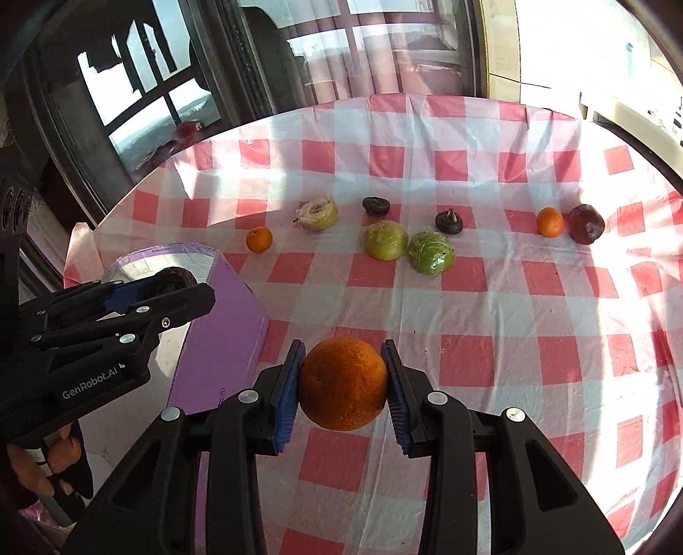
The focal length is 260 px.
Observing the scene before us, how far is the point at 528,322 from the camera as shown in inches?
9.36

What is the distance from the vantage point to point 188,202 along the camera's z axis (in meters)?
0.419

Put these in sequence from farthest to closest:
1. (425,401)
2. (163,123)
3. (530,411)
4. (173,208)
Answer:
(163,123) > (173,208) > (530,411) > (425,401)

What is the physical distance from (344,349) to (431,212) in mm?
338

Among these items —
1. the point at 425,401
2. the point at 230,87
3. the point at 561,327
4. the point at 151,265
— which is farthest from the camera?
the point at 230,87

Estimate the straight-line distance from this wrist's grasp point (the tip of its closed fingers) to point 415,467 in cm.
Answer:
14.7

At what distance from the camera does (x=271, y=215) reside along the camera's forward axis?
17.14 inches

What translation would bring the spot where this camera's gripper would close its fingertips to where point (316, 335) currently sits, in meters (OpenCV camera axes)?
(-0.031, 0.020, 0.158)

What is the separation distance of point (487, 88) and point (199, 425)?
0.687 meters

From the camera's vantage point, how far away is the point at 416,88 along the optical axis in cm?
50.4

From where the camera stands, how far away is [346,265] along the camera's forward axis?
0.342 meters

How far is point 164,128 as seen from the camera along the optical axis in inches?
62.57

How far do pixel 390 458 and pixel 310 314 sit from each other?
182mm

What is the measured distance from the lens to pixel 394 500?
166mm

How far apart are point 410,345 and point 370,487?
0.481ft

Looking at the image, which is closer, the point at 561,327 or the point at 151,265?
the point at 561,327

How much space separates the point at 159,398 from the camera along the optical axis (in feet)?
0.870

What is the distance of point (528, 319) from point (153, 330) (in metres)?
0.327

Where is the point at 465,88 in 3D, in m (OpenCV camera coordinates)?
(0.299, -0.476, 0.455)

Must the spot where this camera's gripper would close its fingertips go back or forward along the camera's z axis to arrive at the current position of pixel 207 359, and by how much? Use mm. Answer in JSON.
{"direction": "forward", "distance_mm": 62}

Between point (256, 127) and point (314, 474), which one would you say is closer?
point (314, 474)

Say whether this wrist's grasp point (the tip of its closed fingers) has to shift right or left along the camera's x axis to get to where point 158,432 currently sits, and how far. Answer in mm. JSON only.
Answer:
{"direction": "left", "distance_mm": 55}

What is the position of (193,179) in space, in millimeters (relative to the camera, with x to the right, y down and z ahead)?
(-282, -196, 411)

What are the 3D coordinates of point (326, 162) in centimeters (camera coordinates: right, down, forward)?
(-2.7, -19.8, 39.8)

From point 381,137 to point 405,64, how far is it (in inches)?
13.34

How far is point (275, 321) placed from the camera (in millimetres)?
310

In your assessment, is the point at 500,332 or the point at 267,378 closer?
the point at 267,378
